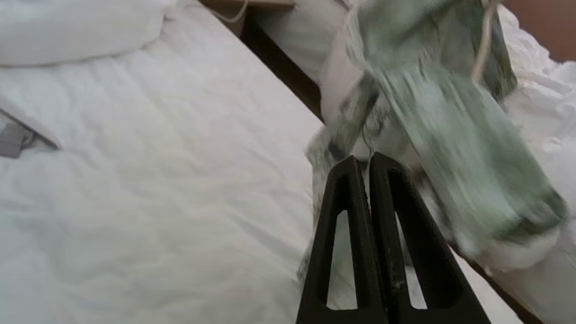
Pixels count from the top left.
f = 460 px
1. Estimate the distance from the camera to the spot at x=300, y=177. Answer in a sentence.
Seen from the camera, the spot at x=300, y=177 lies at a depth of 781 millimeters.
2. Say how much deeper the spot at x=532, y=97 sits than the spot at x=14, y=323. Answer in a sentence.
The front-to-back separation from the spot at x=14, y=323 back to the spot at x=532, y=97 is 601 millimeters.
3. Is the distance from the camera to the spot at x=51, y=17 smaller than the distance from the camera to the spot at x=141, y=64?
Yes.
